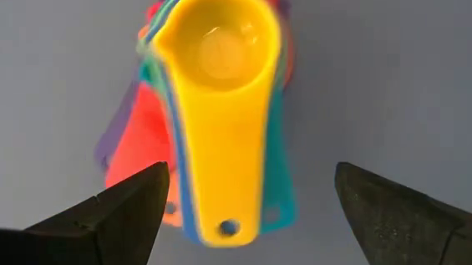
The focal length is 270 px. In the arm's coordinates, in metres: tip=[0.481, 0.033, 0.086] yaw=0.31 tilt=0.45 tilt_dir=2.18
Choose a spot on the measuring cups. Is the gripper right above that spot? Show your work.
Measuring cups: pixel (220, 99)
Going straight down, the gripper lands at: (254, 172)
Offset right in the image: about -0.012 m
Offset up in the image: about 0.030 m
Image right, in the arm's axes = (cos(yaw), sin(yaw)) = (cos(0.31), sin(0.31)) = (0.952, 0.305)
Image up, in the arm's axes = (-sin(yaw), cos(yaw)) = (-0.305, 0.952)
Move = offset right * image right + offset up * image up = -0.012 * (0.952, 0.305) + 0.030 * (-0.305, 0.952) = (-0.021, 0.025) m
Target = tip + move = (0.481, 0.033) + (-0.021, 0.025) = (0.460, 0.058) m
Distance to move = sqrt((-0.021)^2 + 0.025^2) = 0.033 m
Lined up (within 0.02 m)? 0.033 >= 0.02, so no
